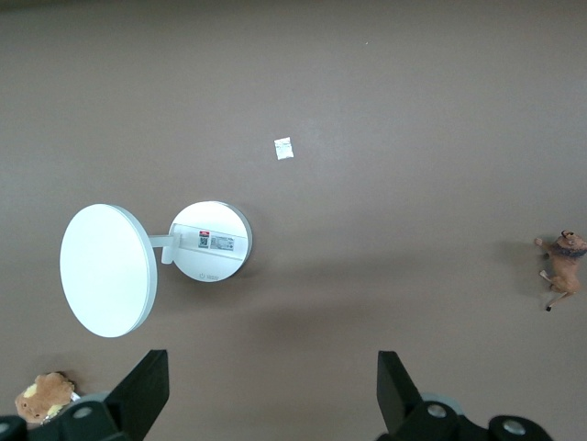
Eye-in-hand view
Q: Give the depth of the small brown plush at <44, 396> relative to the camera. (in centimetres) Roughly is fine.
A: 55 centimetres
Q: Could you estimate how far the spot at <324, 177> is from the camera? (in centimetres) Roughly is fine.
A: 53 centimetres
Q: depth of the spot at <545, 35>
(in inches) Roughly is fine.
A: 20 inches
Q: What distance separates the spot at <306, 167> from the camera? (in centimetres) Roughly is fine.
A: 53 centimetres
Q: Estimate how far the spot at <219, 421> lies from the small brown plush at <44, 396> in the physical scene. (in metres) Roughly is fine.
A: 0.27 metres
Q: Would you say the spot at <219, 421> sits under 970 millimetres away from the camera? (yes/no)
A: yes
